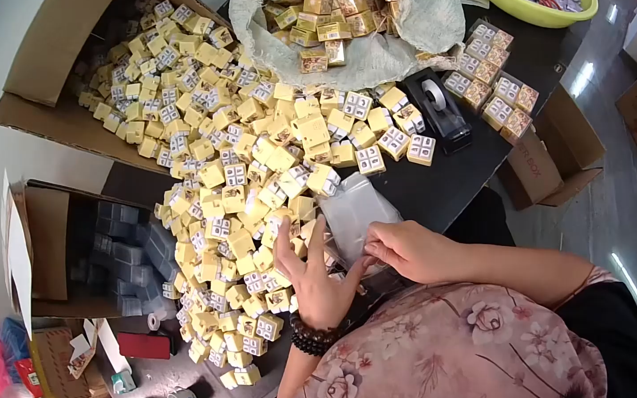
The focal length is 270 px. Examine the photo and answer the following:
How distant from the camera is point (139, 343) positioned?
0.599m

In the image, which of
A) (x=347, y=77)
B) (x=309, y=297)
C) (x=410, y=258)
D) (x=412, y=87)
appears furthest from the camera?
(x=347, y=77)

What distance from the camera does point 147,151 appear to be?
56.4 cm

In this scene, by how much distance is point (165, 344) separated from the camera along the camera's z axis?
618mm

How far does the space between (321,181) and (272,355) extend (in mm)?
399

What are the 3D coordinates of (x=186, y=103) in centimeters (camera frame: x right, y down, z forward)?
(-31.6, -23.2, 56.7)

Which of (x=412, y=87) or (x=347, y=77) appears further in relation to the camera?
(x=347, y=77)

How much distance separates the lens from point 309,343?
1.066ft

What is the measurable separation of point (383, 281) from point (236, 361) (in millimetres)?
374

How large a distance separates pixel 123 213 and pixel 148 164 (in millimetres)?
221

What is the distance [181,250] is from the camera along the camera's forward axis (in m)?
0.560

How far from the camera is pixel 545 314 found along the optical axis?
0.562 feet

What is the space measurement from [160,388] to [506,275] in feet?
3.539

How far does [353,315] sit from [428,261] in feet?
0.817

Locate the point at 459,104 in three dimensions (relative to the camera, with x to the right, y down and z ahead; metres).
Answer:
(0.259, -0.183, 0.438)

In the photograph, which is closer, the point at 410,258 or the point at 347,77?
the point at 410,258

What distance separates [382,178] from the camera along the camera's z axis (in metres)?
0.490

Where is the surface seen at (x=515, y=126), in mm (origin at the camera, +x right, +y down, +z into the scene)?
(327, -132, 358)

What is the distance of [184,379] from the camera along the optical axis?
0.630m

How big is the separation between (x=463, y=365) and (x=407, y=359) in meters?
0.058

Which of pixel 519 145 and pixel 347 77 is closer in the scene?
pixel 347 77

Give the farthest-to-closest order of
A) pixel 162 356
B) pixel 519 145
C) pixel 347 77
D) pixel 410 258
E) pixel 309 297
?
pixel 519 145 > pixel 162 356 > pixel 347 77 > pixel 309 297 > pixel 410 258

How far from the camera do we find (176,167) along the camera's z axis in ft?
1.943
